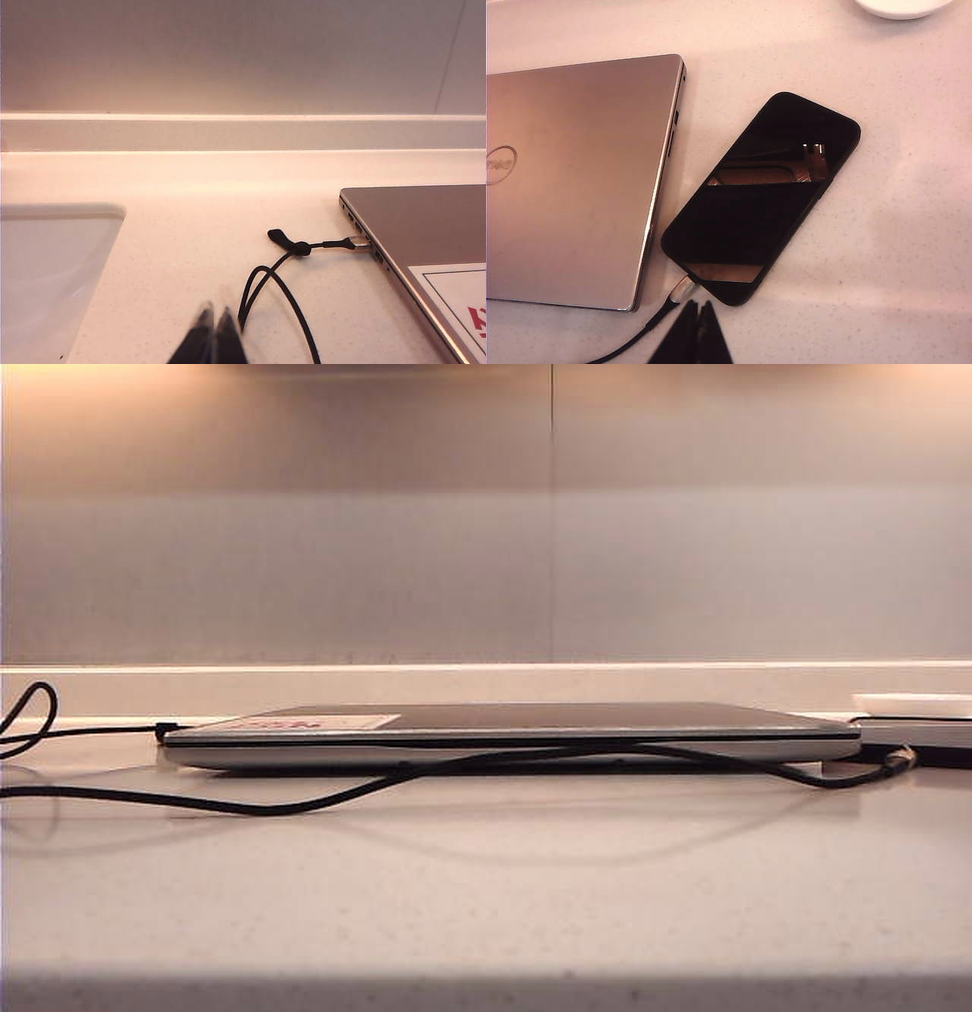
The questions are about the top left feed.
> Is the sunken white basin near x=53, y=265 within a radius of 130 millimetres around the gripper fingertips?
No
